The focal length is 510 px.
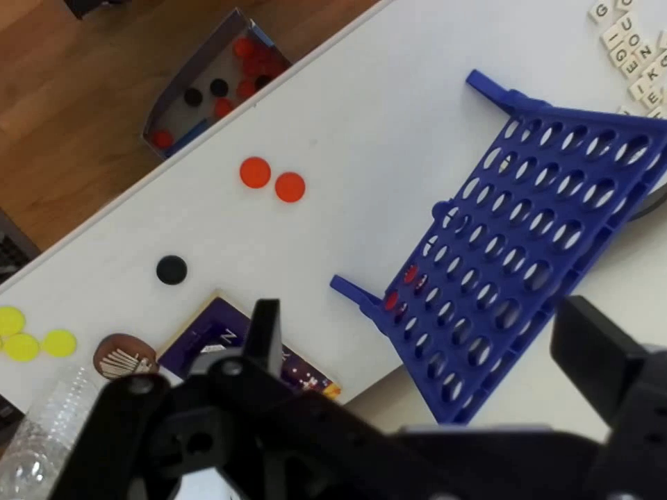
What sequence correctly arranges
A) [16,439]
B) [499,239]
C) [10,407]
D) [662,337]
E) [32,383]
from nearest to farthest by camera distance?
1. [499,239]
2. [16,439]
3. [662,337]
4. [32,383]
5. [10,407]

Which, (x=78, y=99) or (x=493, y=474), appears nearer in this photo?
(x=493, y=474)

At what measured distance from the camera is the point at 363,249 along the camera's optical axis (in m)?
0.581

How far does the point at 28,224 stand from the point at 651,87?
1180mm

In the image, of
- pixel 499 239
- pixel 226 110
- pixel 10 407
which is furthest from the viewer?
pixel 10 407

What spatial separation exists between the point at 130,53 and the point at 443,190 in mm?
787

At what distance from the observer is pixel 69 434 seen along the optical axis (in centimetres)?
49.2

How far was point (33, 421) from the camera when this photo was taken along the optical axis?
500 millimetres

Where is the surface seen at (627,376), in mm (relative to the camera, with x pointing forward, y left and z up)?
(124, -71, -30)

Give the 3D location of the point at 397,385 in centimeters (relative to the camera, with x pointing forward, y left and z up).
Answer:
(67.7, -8.4, -18.1)

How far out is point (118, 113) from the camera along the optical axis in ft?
3.535

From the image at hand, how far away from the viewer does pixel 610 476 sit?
0.245 feet

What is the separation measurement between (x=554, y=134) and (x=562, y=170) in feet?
0.184

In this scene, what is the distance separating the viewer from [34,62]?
1.016 m

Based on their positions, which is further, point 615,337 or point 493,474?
point 615,337

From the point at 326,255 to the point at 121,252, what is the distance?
8.66 inches

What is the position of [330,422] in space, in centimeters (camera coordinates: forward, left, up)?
(9.0, 0.1, -3.0)

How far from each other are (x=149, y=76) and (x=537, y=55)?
80.9 cm

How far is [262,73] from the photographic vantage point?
0.881 meters

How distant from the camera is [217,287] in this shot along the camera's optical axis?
564 mm

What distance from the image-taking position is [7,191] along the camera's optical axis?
1.096 metres

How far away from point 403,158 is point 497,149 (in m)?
0.099

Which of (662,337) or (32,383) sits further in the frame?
(32,383)
